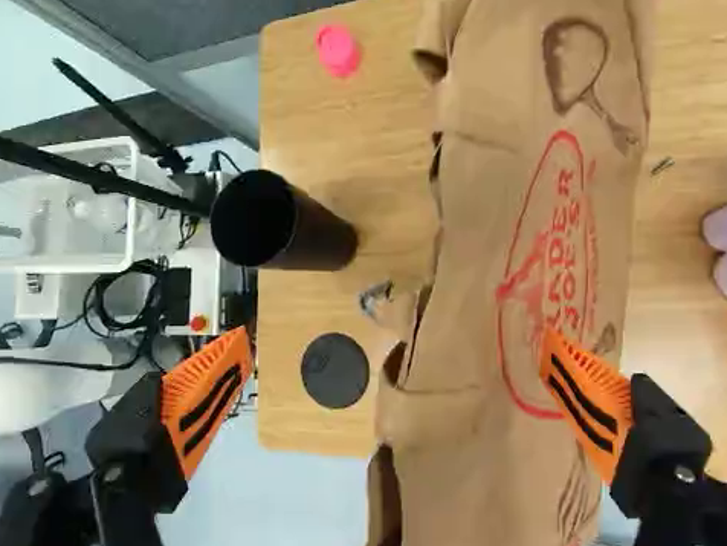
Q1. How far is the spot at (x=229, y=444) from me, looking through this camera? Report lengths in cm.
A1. 136.0 cm

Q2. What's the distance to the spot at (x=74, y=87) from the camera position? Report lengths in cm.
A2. 171.7 cm

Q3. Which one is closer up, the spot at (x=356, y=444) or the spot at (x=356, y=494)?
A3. The spot at (x=356, y=444)

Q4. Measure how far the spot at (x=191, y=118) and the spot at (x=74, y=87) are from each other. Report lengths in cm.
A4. 71.2 cm

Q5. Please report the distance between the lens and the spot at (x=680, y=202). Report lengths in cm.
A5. 35.2 cm

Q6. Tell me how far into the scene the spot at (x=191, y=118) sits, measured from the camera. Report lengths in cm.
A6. 148.5 cm

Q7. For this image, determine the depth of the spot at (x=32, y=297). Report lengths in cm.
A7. 83.1 cm

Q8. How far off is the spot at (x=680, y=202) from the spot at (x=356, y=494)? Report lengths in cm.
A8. 119.9 cm

